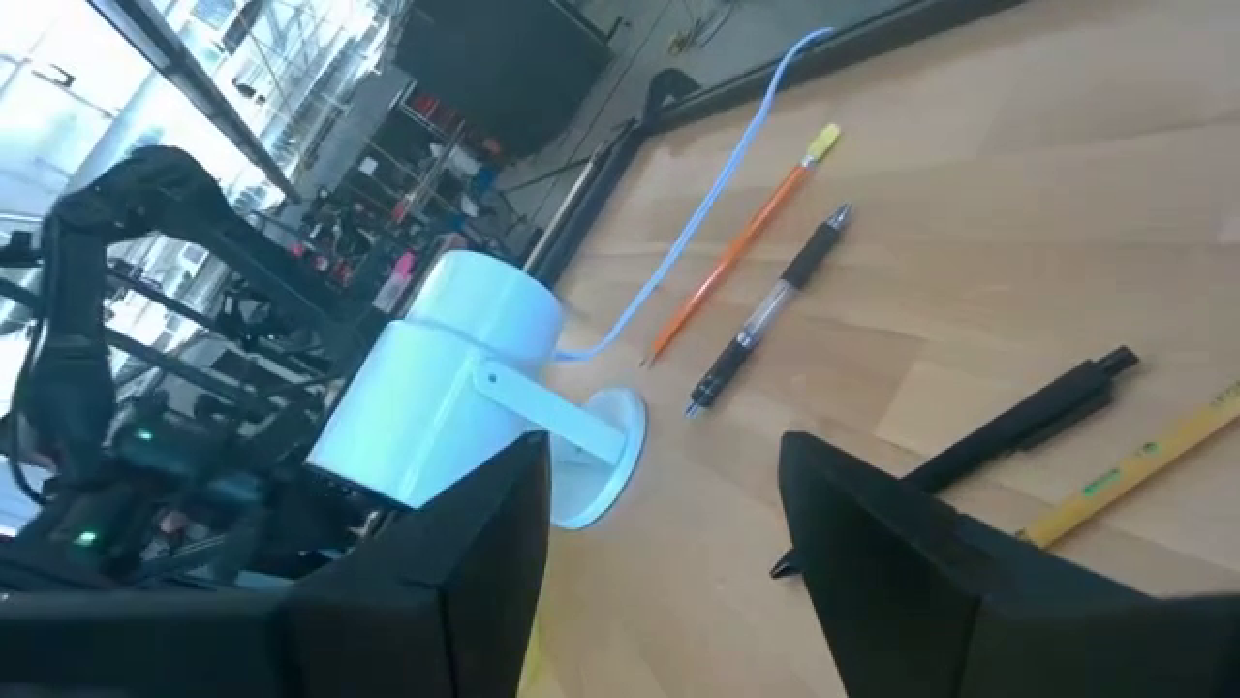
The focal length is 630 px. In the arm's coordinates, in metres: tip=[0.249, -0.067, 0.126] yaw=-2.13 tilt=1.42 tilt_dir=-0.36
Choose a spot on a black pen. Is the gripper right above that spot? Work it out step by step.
Black pen: pixel (799, 272)
Spot straight below the gripper: (1090, 696)
Offset right in the picture ≈ -0.015 m
Offset up in the picture ≈ 0.227 m
Picture right, in the arm's axes = (cos(yaw), sin(yaw)) = (cos(-2.13), sin(-2.13)) = (-0.531, -0.848)
Picture up, in the arm's axes = (-sin(yaw), cos(yaw)) = (0.848, -0.531)
Move = offset right · picture right + offset up · picture up = -0.015 · (-0.531, -0.848) + 0.227 · (0.848, -0.531) = (0.200, -0.108) m
Goal = tip + move = (0.249, -0.067) + (0.200, -0.108) = (0.449, -0.175) m
Length of the move = √(0.200² + (-0.108)²) = 0.227 m
Lined up (within 0.02 m)? 0.227 ≥ 0.02, so no
